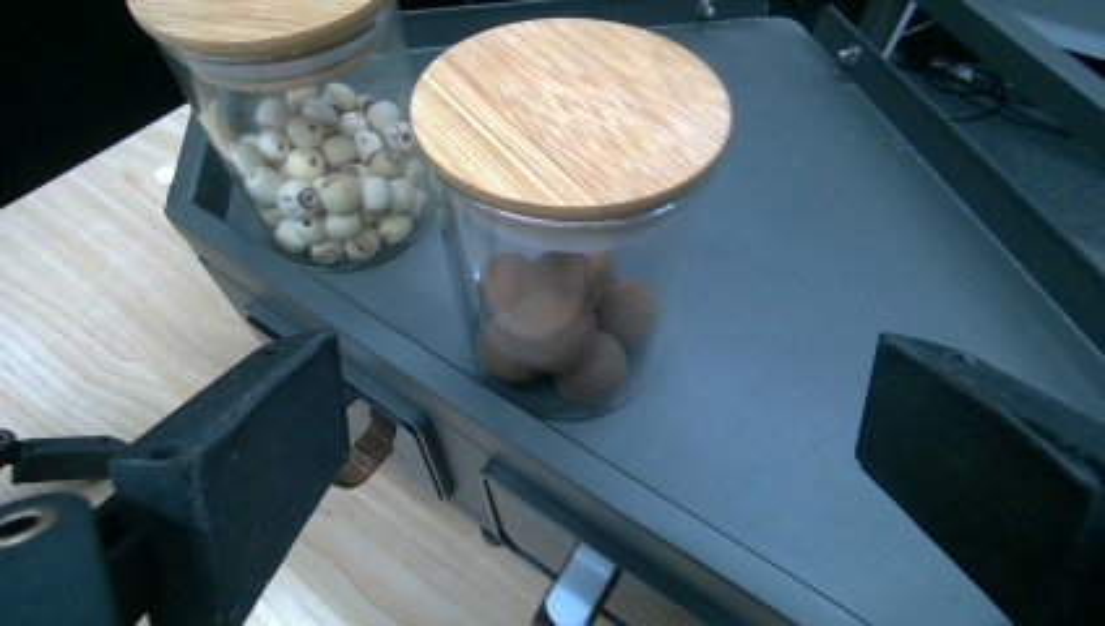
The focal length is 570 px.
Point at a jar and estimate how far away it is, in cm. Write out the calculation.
Pixel: (574, 113)
Edge pixels: (445, 246), (698, 183)
Size in the image = √((698 − 445)² + (246 − 183)²) = 261 px
Physical size ≈ 5.7 cm
Depth = focal length × physical size / size in the image = 570 × 5.7 / 261 = 12.4 cm
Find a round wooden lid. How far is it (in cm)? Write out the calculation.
Pixel: (217, 29)
Edge pixels: (144, 29), (360, 29)
Size in the image = 360 − 144 = 216 px
Physical size ≈ 5.0 cm
Depth = focal length × physical size / size in the image = 570 × 5.0 / 216 = 13.2 cm
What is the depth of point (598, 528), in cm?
15.5
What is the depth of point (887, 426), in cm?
8.5
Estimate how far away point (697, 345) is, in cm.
18.6
